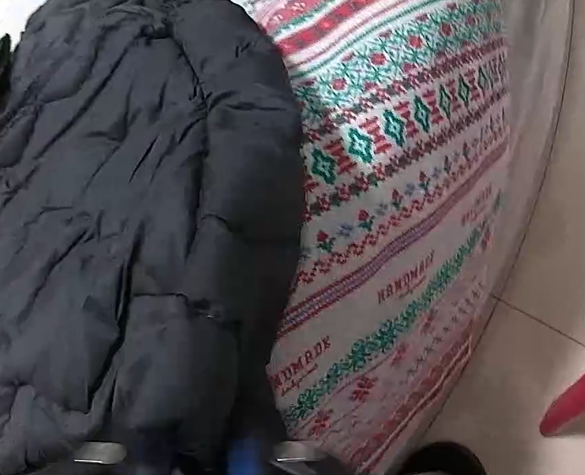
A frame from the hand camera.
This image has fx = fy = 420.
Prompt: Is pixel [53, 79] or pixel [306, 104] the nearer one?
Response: pixel [306, 104]

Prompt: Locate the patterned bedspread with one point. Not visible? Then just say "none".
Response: [405, 194]

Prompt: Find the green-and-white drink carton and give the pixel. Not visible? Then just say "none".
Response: none

